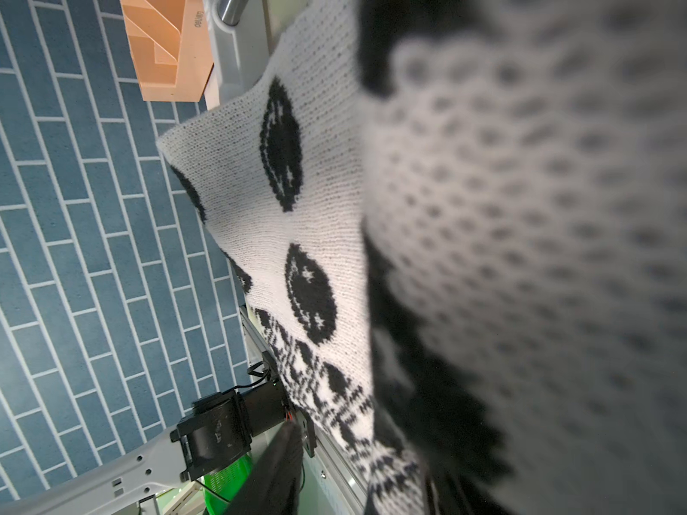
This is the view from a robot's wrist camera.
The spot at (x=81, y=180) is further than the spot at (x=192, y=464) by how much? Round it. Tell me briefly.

I'd say 17 centimeters.

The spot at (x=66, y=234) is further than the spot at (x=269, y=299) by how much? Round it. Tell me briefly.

I'd say 30 centimeters.

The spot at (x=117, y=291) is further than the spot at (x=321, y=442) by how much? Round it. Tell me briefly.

I'd say 21 centimeters.

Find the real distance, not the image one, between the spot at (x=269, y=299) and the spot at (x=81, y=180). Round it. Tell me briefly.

~52 centimeters

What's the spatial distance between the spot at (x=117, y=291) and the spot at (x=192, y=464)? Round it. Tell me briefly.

Just about 38 centimeters.

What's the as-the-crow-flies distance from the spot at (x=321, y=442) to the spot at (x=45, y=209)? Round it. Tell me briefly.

That's roughly 58 centimeters.

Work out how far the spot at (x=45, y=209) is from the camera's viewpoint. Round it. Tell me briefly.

Approximately 50 centimeters.

